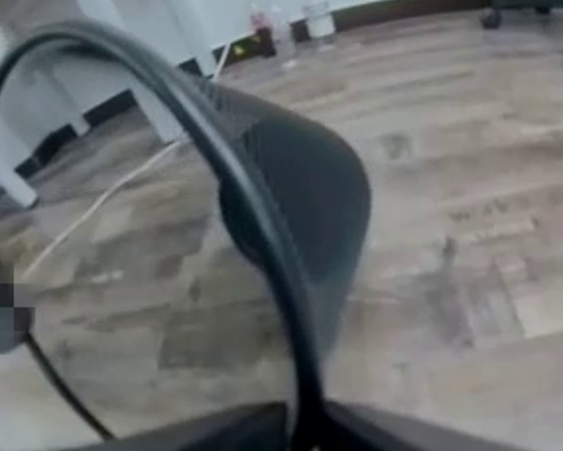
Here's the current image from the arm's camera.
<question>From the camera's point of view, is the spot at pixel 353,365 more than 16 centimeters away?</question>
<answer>yes</answer>
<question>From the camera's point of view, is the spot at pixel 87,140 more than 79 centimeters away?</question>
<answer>yes</answer>
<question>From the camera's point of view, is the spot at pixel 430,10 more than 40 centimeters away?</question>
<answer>yes</answer>
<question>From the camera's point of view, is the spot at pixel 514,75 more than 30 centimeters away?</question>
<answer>yes</answer>
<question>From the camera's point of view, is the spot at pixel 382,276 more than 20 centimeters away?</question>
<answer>yes</answer>
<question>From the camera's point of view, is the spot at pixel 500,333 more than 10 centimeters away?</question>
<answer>yes</answer>
